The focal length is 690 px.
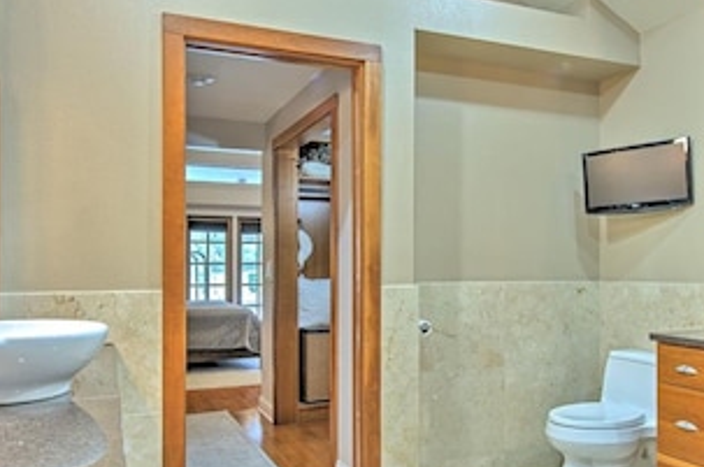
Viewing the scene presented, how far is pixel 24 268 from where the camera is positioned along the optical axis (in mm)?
2464

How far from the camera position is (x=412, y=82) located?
3.09 m

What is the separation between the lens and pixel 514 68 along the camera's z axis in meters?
3.69

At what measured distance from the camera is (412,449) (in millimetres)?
2991

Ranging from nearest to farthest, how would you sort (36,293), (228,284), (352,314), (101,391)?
(101,391)
(36,293)
(352,314)
(228,284)

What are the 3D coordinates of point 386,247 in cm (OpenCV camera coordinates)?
(15, 7, 299)

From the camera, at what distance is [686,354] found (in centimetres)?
264

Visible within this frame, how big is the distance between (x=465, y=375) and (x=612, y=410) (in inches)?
28.6

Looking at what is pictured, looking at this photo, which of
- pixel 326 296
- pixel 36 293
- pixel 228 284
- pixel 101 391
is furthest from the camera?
pixel 228 284

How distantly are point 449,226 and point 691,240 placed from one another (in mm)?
1170

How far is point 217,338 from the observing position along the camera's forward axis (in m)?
7.80

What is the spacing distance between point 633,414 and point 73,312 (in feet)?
7.99

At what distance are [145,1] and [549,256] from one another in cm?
235

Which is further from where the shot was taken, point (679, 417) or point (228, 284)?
point (228, 284)

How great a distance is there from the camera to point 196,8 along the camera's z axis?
2752 mm

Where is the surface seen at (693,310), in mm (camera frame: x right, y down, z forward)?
(1650, 376, 3247)

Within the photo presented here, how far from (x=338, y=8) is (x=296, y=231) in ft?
7.49

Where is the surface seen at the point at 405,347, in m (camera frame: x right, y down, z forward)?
(0.24, 0.51, 3.01)

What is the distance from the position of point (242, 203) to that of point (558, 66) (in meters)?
6.40

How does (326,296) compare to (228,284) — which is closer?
(326,296)

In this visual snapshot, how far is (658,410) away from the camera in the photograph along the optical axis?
2.76m

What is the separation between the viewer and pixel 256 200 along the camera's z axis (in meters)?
9.58
